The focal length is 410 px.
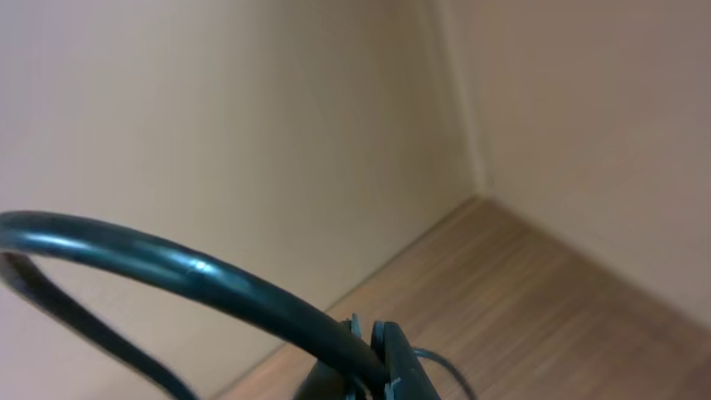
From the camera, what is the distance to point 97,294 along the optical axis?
1.578ft

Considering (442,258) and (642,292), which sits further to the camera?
(442,258)

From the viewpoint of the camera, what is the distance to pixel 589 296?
54.1 cm

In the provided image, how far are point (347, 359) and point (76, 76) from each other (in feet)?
1.424

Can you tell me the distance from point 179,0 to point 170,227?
0.819 feet

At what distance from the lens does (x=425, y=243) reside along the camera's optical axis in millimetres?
710

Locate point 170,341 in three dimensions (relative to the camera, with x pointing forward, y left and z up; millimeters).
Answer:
(558, 248, -190)

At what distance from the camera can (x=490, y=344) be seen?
546mm

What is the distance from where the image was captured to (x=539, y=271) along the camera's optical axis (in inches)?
23.44

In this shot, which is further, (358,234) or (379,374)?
(358,234)

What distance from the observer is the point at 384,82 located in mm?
548

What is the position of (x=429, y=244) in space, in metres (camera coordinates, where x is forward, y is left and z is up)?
(0.704, -0.129, -0.077)

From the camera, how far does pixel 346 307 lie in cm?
67.2

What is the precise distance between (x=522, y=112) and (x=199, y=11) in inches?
15.52

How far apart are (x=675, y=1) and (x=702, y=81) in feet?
0.220

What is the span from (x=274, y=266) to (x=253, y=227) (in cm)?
7.7

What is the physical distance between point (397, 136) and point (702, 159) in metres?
0.356

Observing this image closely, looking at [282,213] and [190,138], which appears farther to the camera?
[282,213]

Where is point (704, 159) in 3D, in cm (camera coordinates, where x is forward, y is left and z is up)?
(34.6, -30.9, 3.6)

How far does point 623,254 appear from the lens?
0.514m

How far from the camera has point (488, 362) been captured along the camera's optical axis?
0.527 m

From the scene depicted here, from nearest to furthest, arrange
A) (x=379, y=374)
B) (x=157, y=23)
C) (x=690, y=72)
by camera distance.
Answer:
(x=379, y=374) < (x=690, y=72) < (x=157, y=23)

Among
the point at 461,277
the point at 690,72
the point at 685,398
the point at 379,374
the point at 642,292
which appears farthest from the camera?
the point at 461,277
